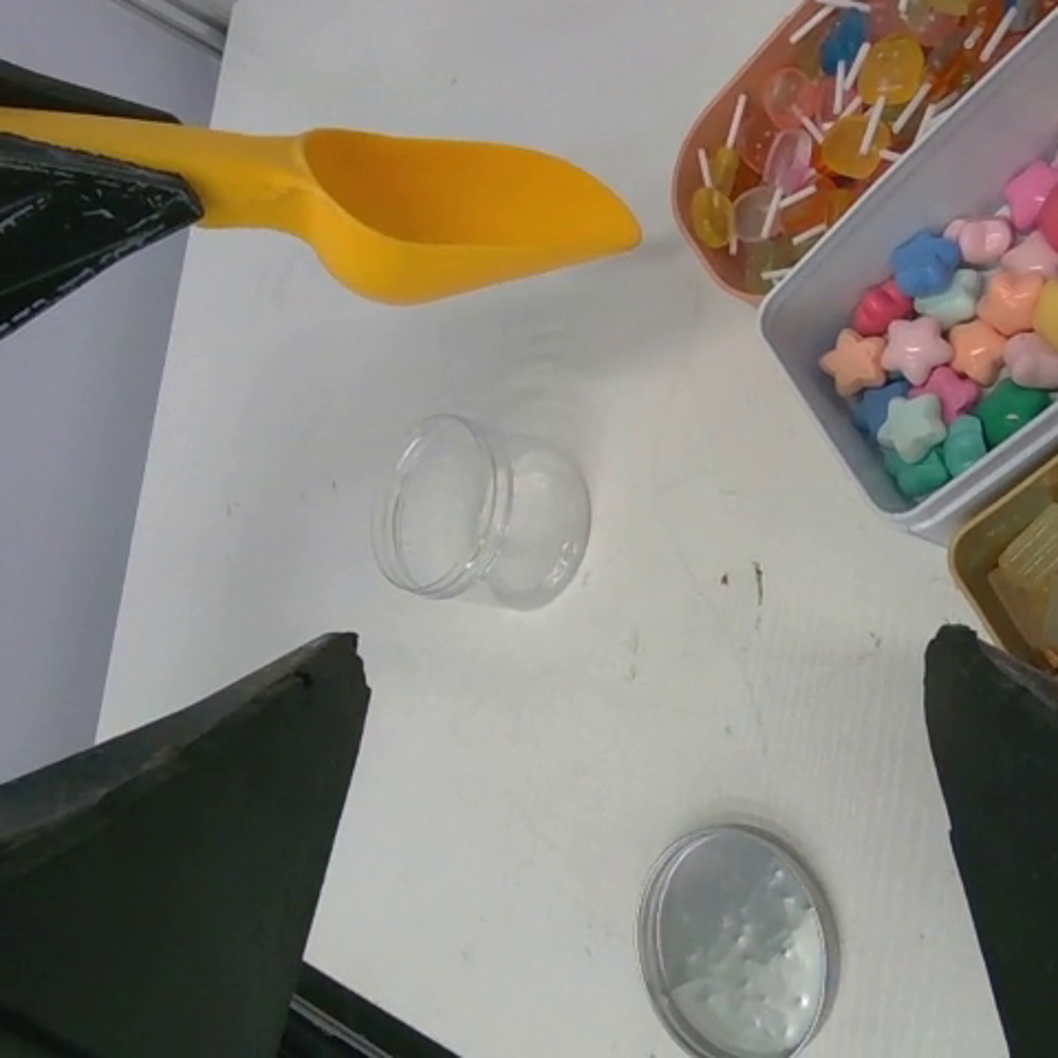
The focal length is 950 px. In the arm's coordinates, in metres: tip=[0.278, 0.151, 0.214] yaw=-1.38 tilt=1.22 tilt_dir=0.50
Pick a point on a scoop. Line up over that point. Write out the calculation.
Scoop: at (430, 219)
Where the gripper would land: (1050, 704)
Error right in the image ≈ -0.142 m
Error up in the image ≈ 0.158 m
Image right, in the arm's axes = (cos(yaw), sin(yaw)) = (cos(-1.38), sin(-1.38)) = (0.190, -0.982)
Image up, in the arm's axes = (-sin(yaw), cos(yaw)) = (0.982, 0.190)
Move = error right × image right + error up × image up = -0.142 × (0.190, -0.982) + 0.158 × (0.982, 0.190) = (0.128, 0.169) m
New position = tip + move = (0.278, 0.151) + (0.128, 0.169) = (0.406, 0.320) m
Length of the move = √(0.128² + 0.169²) = 0.212 m
Lined up before the move (within 0.02 m)? 0.212 ≥ 0.02, so no
